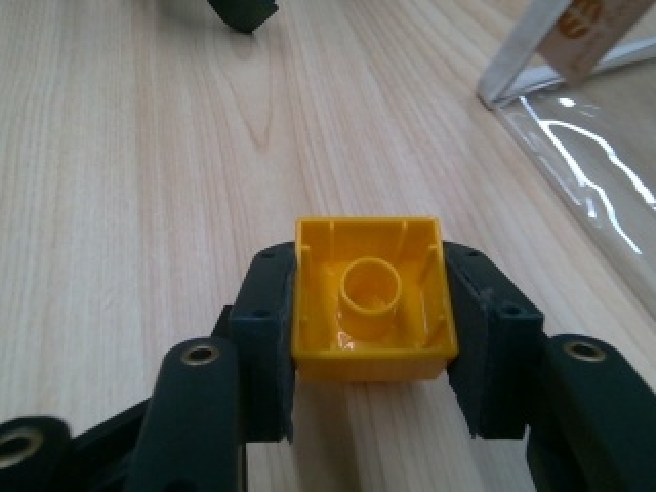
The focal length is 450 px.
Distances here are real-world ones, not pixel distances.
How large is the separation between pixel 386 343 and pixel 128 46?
163 millimetres

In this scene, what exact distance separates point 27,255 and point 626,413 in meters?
0.15

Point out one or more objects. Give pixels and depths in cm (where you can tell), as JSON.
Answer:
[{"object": "wooden table", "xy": [50, 206], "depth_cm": 14.0}, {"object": "yellow toy brick", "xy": [372, 302]}, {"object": "clear plastic bag", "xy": [634, 154]}]

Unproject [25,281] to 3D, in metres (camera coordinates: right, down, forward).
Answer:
(-0.086, 0.010, 0.127)

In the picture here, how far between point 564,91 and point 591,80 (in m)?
0.01

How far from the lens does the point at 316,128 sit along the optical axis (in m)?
0.16

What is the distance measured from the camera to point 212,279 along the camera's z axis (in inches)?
5.08

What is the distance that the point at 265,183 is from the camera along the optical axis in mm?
148

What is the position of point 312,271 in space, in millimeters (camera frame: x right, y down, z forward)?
(-3, 6, 100)

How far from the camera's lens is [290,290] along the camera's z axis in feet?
0.27

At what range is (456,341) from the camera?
0.08 m

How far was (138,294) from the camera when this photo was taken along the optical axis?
126 mm

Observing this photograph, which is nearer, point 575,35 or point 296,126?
point 575,35

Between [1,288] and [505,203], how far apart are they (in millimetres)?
154

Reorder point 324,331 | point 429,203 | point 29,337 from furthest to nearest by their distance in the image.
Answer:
point 429,203, point 29,337, point 324,331

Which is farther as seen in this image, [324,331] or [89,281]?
[89,281]

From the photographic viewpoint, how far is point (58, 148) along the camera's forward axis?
15.2cm

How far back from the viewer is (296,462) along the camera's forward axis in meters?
0.11
